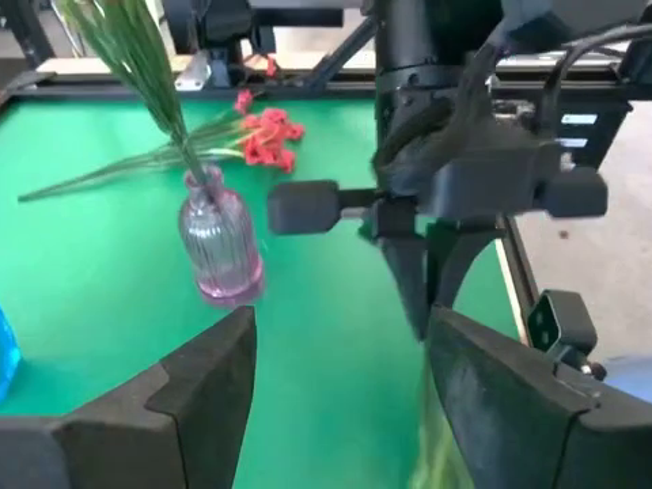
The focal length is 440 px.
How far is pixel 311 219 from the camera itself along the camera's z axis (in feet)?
0.736

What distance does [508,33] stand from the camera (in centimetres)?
18.7

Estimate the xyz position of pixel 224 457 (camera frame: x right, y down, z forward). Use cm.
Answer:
(-1.8, 3.8, 7.7)

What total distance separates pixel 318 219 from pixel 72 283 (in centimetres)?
32.5

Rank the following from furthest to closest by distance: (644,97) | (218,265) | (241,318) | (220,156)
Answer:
(644,97)
(220,156)
(218,265)
(241,318)

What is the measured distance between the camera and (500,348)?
0.081 m

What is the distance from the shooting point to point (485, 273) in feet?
1.375

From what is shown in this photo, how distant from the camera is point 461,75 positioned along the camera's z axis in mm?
220

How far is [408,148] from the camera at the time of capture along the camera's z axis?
0.223 metres

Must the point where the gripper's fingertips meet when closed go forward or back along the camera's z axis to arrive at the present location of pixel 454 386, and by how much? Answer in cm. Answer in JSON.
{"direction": "back", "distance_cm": 1.9}

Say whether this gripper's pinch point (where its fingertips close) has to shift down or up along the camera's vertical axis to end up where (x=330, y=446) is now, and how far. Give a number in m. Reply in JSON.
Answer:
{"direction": "down", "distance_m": 0.123}

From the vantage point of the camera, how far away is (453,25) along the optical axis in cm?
21.0

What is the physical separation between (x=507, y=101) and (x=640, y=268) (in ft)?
3.364

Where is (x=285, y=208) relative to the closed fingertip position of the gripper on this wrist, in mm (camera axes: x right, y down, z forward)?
(-25, -38, 110)

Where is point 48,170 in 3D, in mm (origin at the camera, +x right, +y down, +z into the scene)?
(-368, -98, 562)

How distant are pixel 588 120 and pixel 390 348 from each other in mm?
504

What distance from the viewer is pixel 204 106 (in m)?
0.664

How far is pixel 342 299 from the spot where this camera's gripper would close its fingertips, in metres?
0.293

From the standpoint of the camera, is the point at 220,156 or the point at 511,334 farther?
the point at 220,156

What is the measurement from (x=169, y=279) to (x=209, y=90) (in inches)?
14.45

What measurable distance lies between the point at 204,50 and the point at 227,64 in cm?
4.0

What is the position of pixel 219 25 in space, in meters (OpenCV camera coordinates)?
(-0.148, -0.304, 0.602)

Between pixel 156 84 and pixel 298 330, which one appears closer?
pixel 156 84

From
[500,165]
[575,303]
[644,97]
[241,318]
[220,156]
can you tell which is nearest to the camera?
[241,318]

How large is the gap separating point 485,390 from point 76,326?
40.5 centimetres

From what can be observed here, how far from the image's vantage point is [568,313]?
1.043 ft
